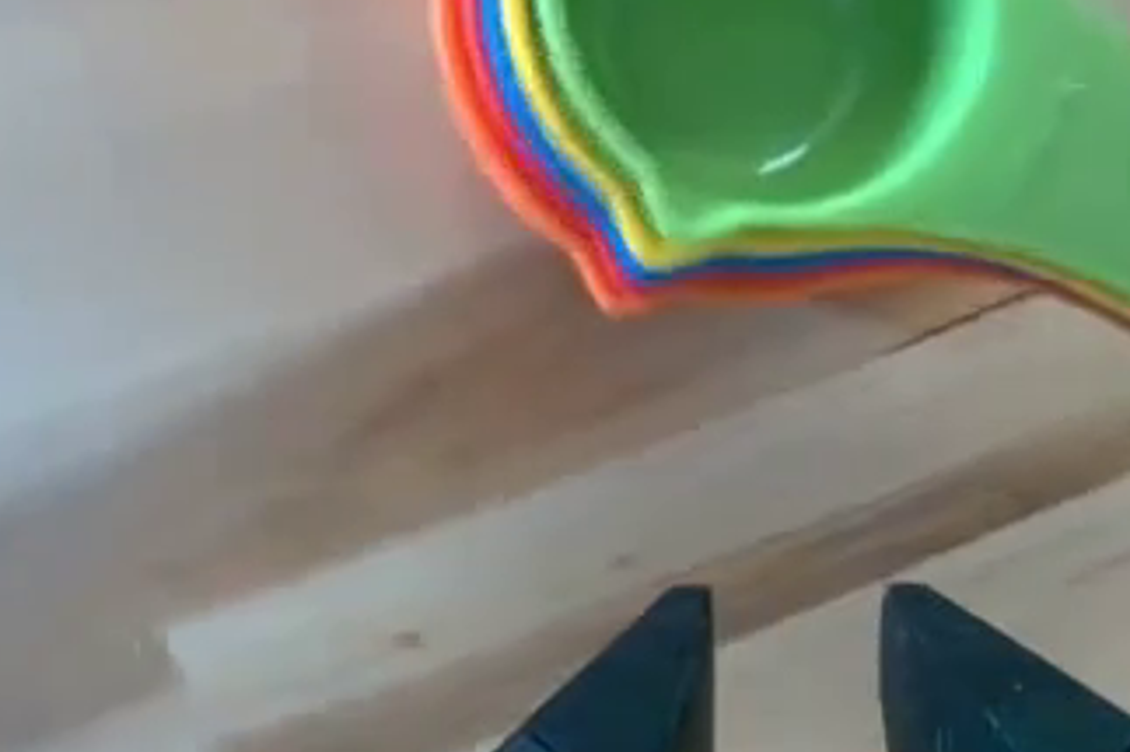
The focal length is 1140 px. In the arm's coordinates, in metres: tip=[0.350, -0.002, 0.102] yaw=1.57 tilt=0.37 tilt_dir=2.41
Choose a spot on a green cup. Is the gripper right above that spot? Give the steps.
Green cup: at (844, 68)
Where the gripper would land: (613, 496)
Gap right in the picture ≈ 0.028 m
Gap up in the picture ≈ 0.072 m
Picture right, in the arm's axes = (cos(yaw), sin(yaw)) = (cos(1.57), sin(1.57)) = (0.001, 1.000)
Picture up, in the arm's axes = (-sin(yaw), cos(yaw)) = (-1.000, 0.001)
Move = gap right · picture right + gap up · picture up = 0.028 · (0.001, 1.000) + 0.072 · (-1.000, 0.001) = (-0.072, 0.028) m
Goal = tip + move = (0.350, -0.002) + (-0.072, 0.028) = (0.278, 0.026) m
Length of the move = √((-0.072)² + 0.028²) = 0.077 m
Lined up (within 0.02 m)? 0.077 ≥ 0.02, so no
